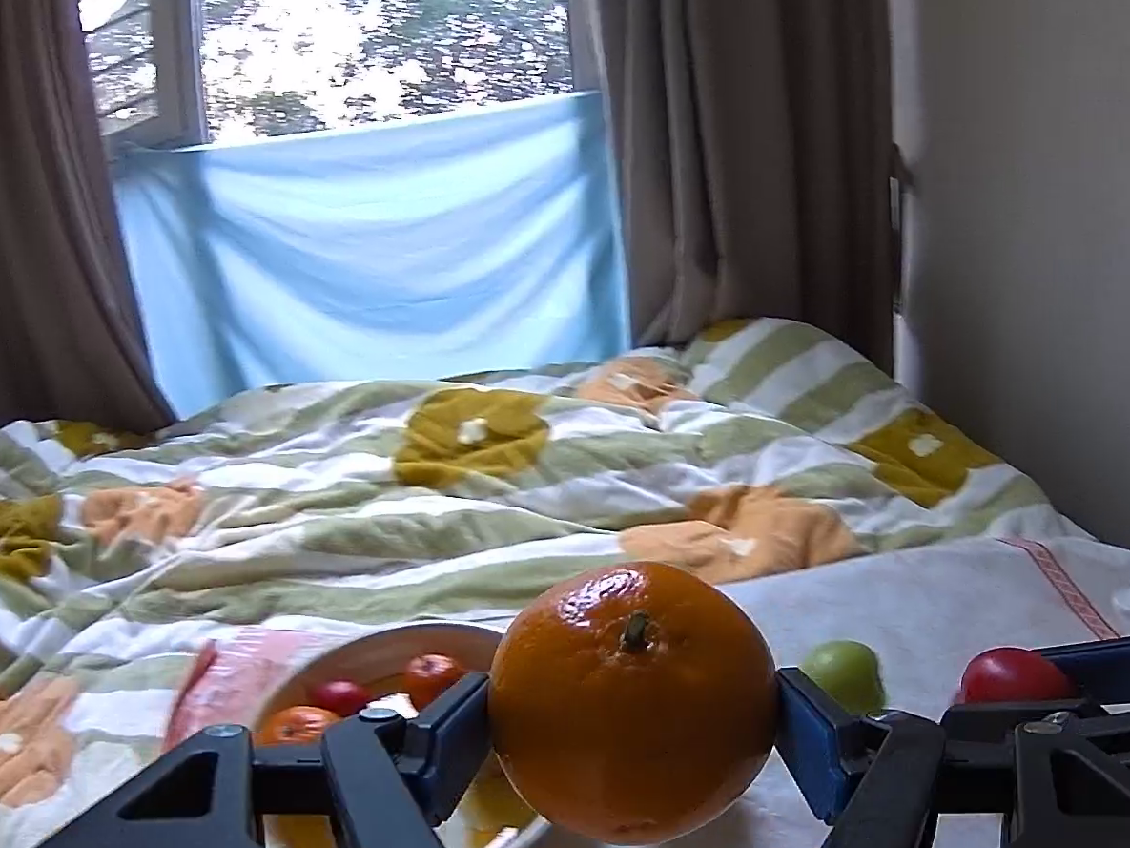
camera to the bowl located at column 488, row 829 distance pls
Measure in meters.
About 0.328 m
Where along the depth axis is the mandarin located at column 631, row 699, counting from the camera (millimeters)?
About 120 mm
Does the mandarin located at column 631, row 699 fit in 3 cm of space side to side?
No
